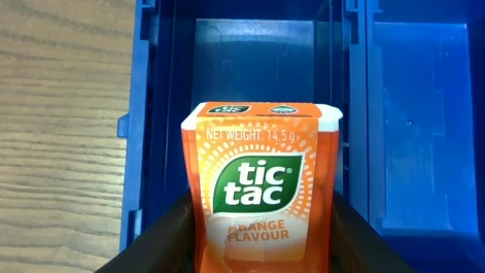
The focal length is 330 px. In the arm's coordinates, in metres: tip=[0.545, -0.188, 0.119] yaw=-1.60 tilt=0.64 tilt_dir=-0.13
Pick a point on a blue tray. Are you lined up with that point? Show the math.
Blue tray: pixel (449, 68)
Where the gripper would land if it went straight down: (256, 212)
Gap right in the image ~ 0.125 m
Gap up in the image ~ 0.071 m
Image right, in the arm's axes = (cos(yaw), sin(yaw)) = (cos(-1.60), sin(-1.60)) = (-0.029, -1.000)
Image up, in the arm's axes = (-sin(yaw), cos(yaw)) = (1.000, -0.029)
Move = gap right * image right + gap up * image up = 0.125 * (-0.029, -1.000) + 0.071 * (1.000, -0.029) = (0.067, -0.127) m
Goal = tip + move = (0.545, -0.188) + (0.067, -0.127) = (0.612, -0.315) m
Length of the move = sqrt(0.067**2 + (-0.127)**2) = 0.144 m
Lined up (within 0.02 m)? 0.144 >= 0.02, so no
